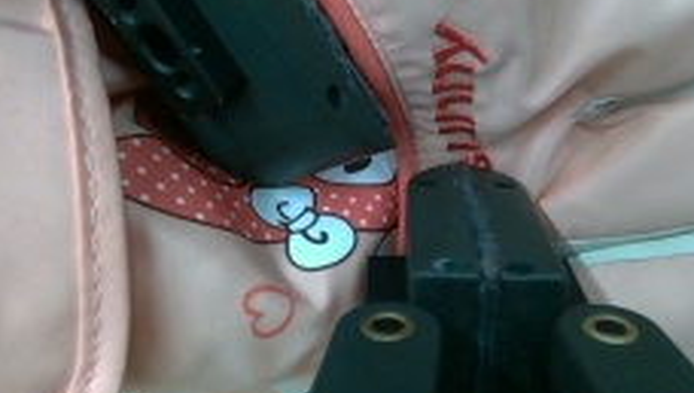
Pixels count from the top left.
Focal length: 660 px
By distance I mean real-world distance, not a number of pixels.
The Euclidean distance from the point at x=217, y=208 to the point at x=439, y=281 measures 3.8 cm.
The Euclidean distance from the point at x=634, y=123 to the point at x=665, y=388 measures 4.4 cm.
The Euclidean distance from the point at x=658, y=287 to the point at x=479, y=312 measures 3.5 cm.
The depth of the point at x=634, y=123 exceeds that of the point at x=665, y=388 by 3.2 cm.
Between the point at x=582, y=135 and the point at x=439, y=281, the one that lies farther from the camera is the point at x=582, y=135.
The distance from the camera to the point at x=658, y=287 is 9.3 cm.
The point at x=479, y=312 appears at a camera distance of 7.6 cm.
